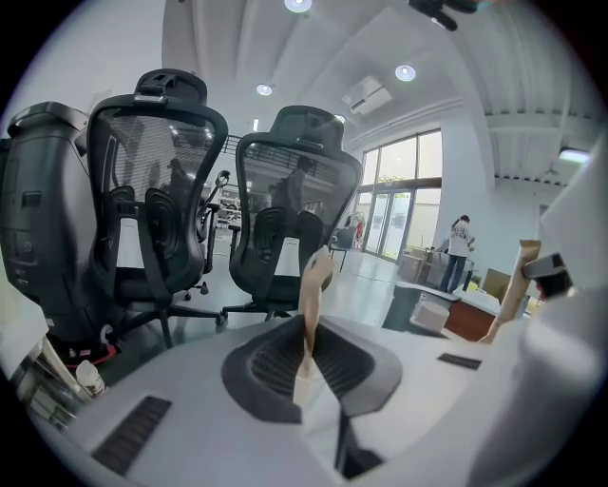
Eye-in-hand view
**Question:** what depth is point 320,240 at
In mm, please. Roughly is fine. Format: JSON
**Answer:** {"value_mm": 671}

**Question:** Camera-to-point 339,163 range, in mm? Roughly is fine. Format: JSON
**Answer:** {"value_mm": 518}

**Question:** Depth reading at point 399,257, in mm? Roughly is fine. Format: JSON
**Answer:** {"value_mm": 3722}

